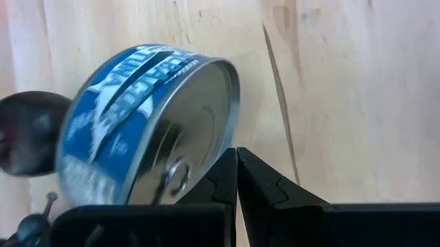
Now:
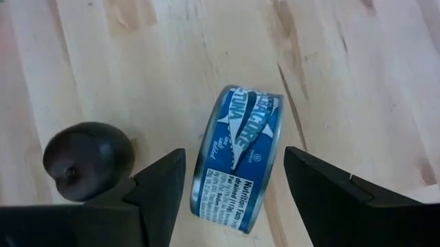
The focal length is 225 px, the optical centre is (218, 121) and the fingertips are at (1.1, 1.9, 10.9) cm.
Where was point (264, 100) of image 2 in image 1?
[173, 62]
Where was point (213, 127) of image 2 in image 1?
[80, 96]
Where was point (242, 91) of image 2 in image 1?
[152, 50]
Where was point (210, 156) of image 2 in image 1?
[67, 138]
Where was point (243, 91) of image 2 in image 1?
[153, 50]
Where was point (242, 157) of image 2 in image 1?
[104, 144]
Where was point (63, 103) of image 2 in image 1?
[39, 74]
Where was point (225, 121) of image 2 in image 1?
[96, 88]
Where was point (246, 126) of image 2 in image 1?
[120, 98]
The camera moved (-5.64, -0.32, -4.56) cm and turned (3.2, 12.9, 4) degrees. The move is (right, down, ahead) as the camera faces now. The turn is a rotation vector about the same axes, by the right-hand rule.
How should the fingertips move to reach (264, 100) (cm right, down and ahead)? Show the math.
In image 1: (173, 62)
Lens distortion: small
With the camera's turn undone = (173, 62) rotated by (-3.2, -12.9, -4) degrees = (114, 77)
Parallax in x = 114 − 264 = -150 px
Pixels from centre = 114 − 218 = -104 px
Depth = (focal length × move right − pixels from centre × move ahead) / parallax = (225 × (-5.64) − (-104) × (-4.56)) / (-150) = (-1269 − 474.24) / (-150) = -1743.24 / (-150) = 11.6 cm
Right of the camera = (x − centre x) × depth / focal length = (264 − 218) × 11.6 / 225 = 2.4 cm
Down from the camera = (y − centre y) × depth / focal length = (100 − 121) × 11.6 / 225 = -1.1 cm
Offset = (right, down, depth) − fingertips = (2.4, -1.1, 11.6) − (1.1, 1.9, 10.9) = (1.3, -3.0, 0.7) cm
Would closing now pinch that exact spot? no
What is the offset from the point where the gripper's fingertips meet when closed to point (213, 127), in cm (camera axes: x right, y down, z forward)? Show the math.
In image 1: (80, 96)
Lens distortion: small
With the camera's turn undone = (80, 96) rotated by (-3.2, -12.9, -4) degrees = (-3, 119)
Parallax in x = -3 − 213 = -216 px
Pixels from centre = -3 − 218 = -221 px
Depth = (focal length × move right − pixels from centre × move ahead) / parallax = (225 × (-5.64) − (-221) × (-4.56)) / (-216) = (-1269 − 1007.76) / (-216) = -2276.76 / (-216) = 10.5 cm
Right of the camera = (x − centre x) × depth / focal length = (213 − 218) × 10.5 / 225 = -0.2 cm
Down from the camera = (y − centre y) × depth / focal length = (127 − 121) × 10.5 / 225 = 0.3 cm
Offset = (right, down, depth) − fingertips = (-0.2, 0.3, 10.5) − (1.1, 1.9, 10.9) = (-1.3, -1.6, -0.4) cm
Would closing now pinch that exact spot? maybe
